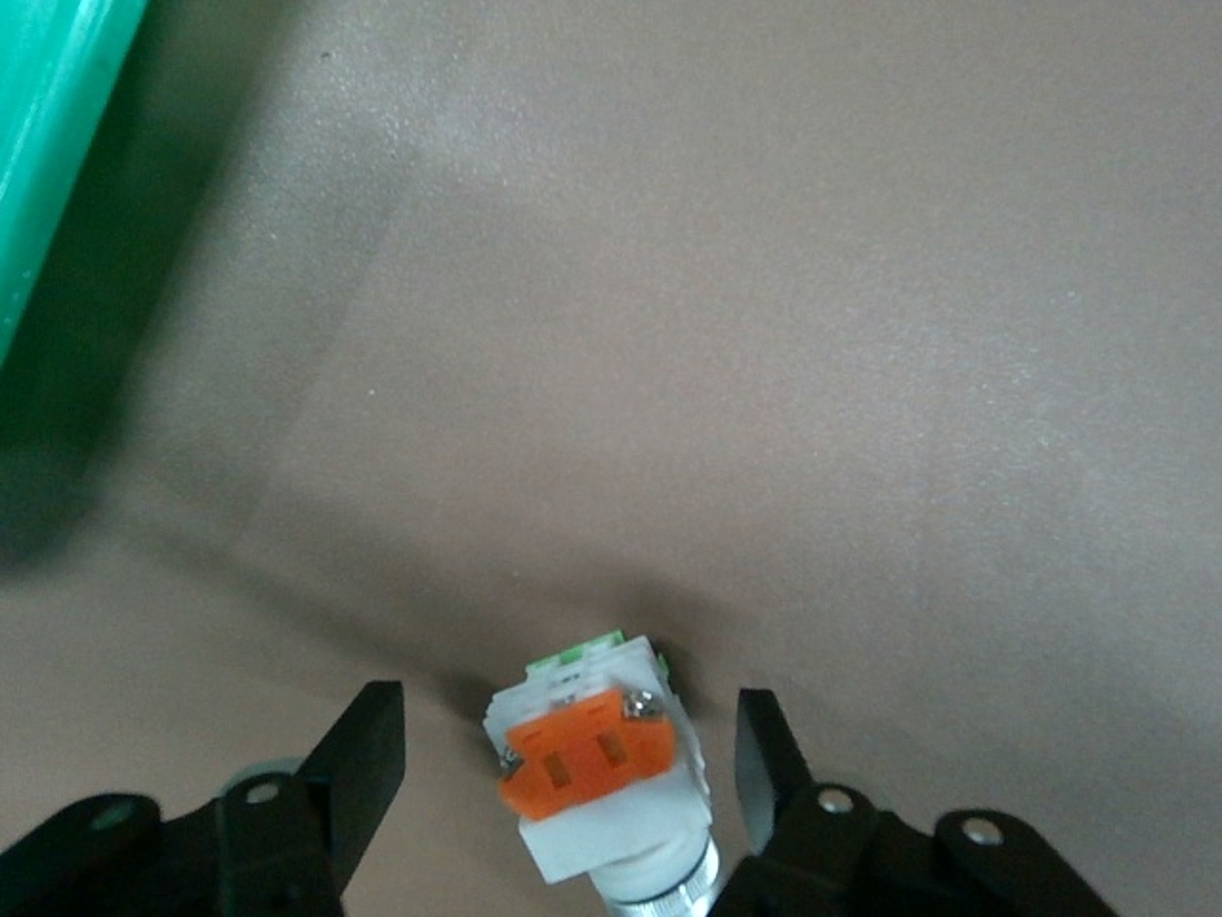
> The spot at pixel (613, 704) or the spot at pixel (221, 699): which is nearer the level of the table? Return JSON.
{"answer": "spot at pixel (221, 699)"}
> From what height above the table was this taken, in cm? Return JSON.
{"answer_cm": 15}
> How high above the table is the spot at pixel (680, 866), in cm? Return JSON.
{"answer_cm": 3}
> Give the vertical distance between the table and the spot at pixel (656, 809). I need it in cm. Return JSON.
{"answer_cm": 3}
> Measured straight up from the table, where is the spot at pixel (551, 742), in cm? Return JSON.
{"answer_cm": 3}
